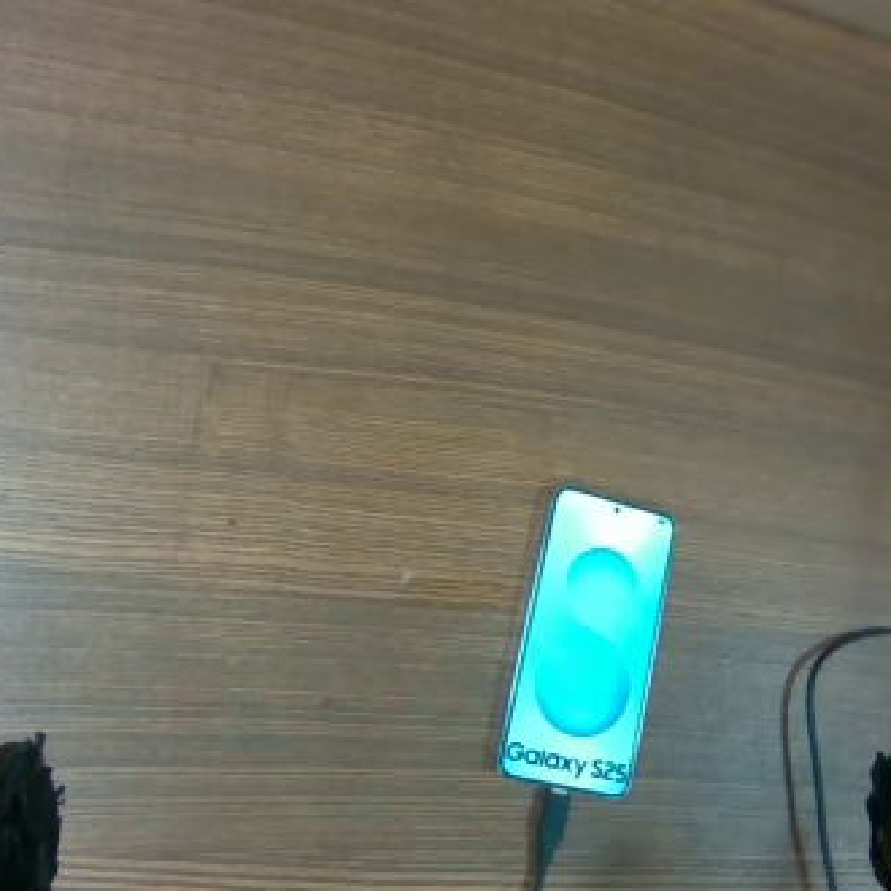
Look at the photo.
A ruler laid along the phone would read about 0.14 meters.
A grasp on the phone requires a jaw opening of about 0.07 meters.
